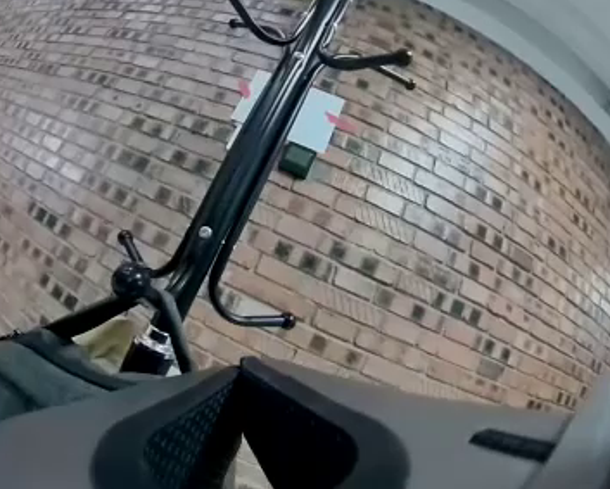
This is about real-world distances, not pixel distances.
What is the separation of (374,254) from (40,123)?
1.212m

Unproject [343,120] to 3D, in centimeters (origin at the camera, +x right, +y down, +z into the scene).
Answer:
(12.1, -35.7, 72.8)

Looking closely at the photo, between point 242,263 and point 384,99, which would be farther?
point 384,99

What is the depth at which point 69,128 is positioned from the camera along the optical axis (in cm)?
59.6

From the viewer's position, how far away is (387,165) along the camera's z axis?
72.8cm

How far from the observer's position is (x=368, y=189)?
0.709 m

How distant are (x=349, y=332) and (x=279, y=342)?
17.8cm

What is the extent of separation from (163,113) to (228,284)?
1.817ft

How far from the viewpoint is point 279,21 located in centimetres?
75.2

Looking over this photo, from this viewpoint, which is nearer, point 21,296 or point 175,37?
point 21,296

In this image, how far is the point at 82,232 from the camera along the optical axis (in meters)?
0.570

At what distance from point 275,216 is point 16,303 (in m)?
0.880

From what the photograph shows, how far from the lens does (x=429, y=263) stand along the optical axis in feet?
2.324

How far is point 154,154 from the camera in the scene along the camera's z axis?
63.2 cm

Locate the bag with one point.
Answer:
(26, 384)

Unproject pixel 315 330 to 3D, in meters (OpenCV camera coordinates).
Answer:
(0.030, 0.212, 0.639)

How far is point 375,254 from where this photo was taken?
68.7 centimetres

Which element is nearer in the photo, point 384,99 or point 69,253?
point 69,253
